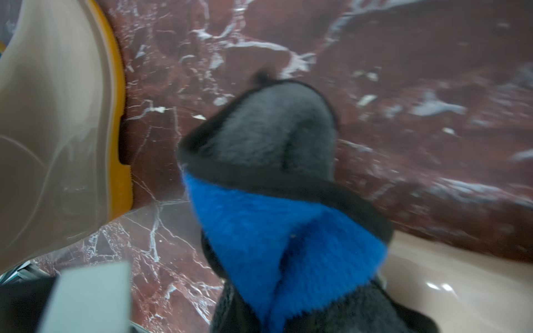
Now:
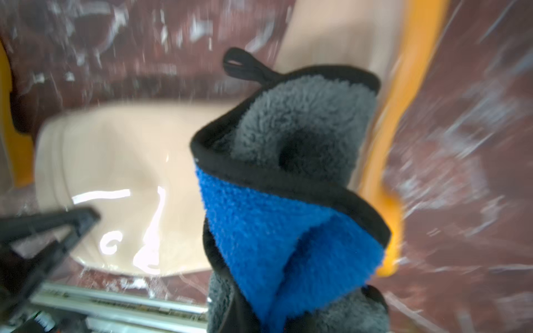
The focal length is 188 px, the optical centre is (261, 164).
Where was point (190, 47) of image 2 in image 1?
[409, 124]
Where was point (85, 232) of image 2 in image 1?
moved
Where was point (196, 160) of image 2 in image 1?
moved
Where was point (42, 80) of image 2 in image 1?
[161, 109]
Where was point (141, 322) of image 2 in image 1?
out of view
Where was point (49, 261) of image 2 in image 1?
moved
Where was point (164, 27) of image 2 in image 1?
[370, 88]
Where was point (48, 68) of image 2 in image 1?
[172, 99]
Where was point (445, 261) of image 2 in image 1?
out of view
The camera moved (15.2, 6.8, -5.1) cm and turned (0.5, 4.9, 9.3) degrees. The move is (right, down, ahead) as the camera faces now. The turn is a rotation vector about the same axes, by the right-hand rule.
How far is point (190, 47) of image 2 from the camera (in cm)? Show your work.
In image 1: (409, 124)
Lens distortion: small, but non-square pixels can throw off triangulation
Depth ≈ 18.4 cm
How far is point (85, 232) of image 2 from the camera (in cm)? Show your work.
In image 1: it moved, so can't triangulate
Depth ≈ 15.8 cm
